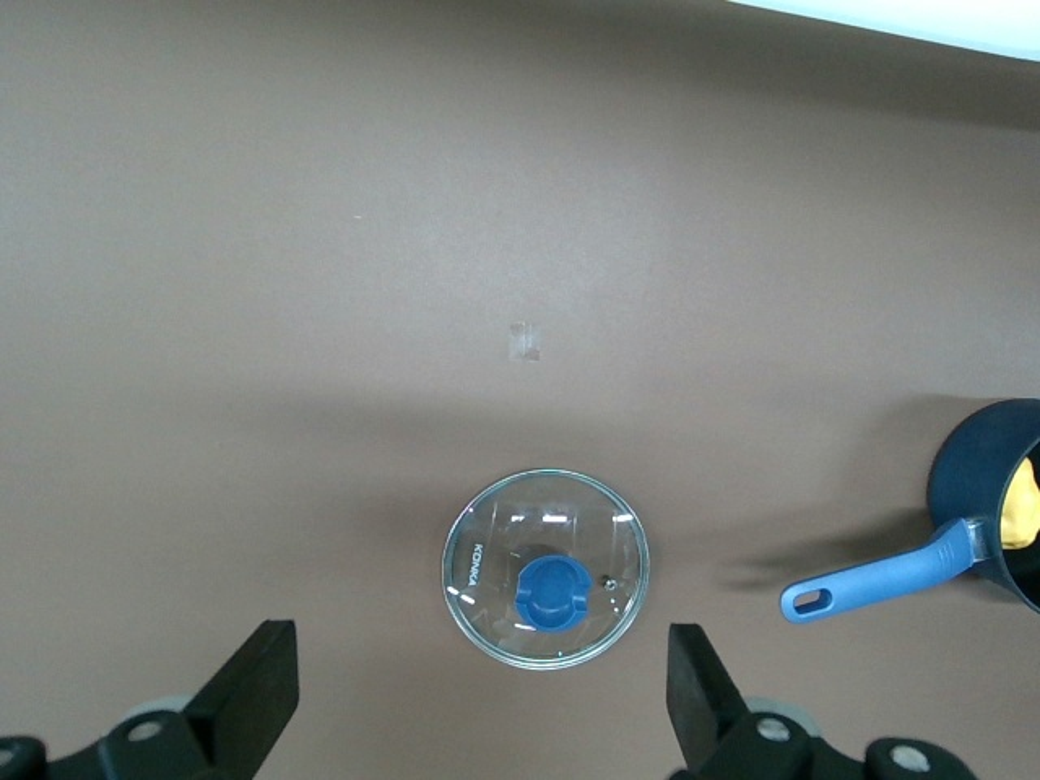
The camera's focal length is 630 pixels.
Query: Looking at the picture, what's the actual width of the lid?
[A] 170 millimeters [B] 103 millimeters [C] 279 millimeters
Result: A
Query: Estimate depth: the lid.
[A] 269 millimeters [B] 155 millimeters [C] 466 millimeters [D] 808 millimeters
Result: C
